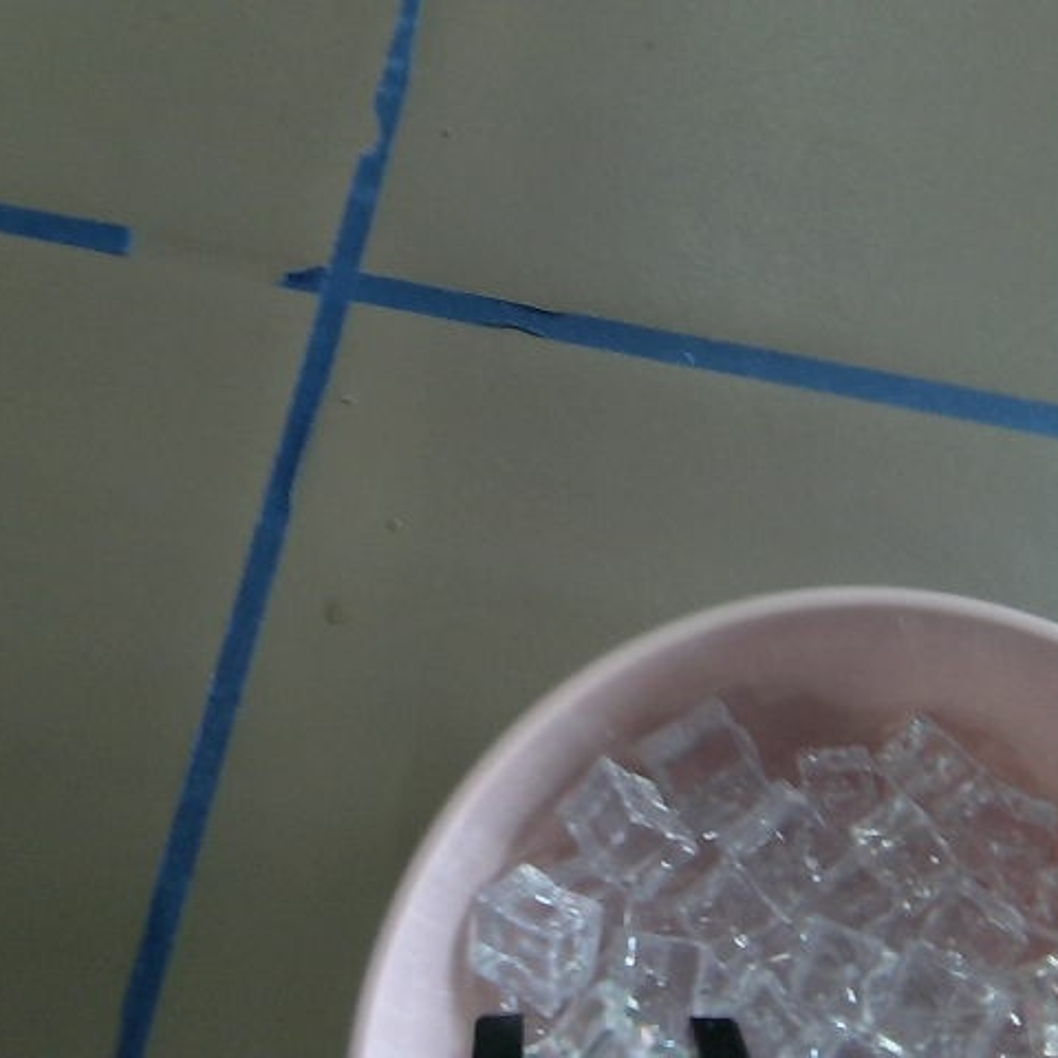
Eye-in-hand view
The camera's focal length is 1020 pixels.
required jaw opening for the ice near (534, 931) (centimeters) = 3
